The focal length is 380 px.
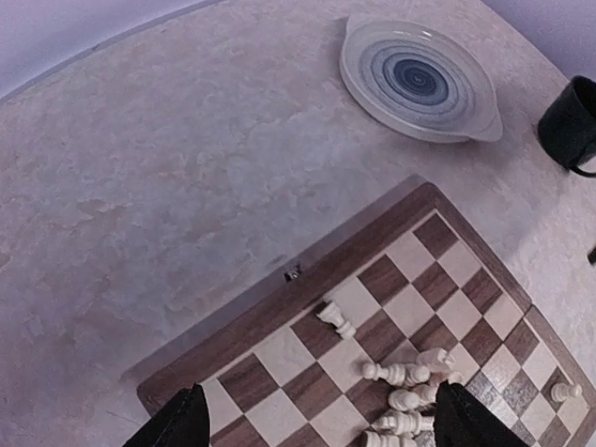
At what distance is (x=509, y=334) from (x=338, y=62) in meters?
0.33

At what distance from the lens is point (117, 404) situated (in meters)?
0.24

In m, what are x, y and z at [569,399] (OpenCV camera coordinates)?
(0.233, 0.154, 0.243)

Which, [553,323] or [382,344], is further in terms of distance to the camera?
[553,323]

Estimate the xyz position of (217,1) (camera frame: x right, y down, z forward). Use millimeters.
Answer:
(-108, -290, 431)

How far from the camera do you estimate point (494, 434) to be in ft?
0.20

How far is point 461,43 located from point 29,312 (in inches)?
23.35

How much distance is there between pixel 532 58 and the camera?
476 millimetres

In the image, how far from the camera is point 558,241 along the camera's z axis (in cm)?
33.7

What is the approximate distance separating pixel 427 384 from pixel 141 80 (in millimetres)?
386

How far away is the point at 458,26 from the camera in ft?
1.56

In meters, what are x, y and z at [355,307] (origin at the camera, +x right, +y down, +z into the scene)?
(0.041, 0.060, 0.263)

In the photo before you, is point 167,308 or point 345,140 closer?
point 167,308

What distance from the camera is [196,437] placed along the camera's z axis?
8.5 centimetres

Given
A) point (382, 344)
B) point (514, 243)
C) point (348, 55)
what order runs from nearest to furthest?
point (382, 344)
point (514, 243)
point (348, 55)

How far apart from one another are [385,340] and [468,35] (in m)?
0.46

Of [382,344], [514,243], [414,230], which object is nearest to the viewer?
[382,344]

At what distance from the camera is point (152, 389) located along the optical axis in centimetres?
22.4

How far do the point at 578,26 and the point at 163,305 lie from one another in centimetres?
72.2

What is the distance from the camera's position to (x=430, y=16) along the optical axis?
472 millimetres

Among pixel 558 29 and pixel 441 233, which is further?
pixel 558 29

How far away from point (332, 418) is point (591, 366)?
278 millimetres

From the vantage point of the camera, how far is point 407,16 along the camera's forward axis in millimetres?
464
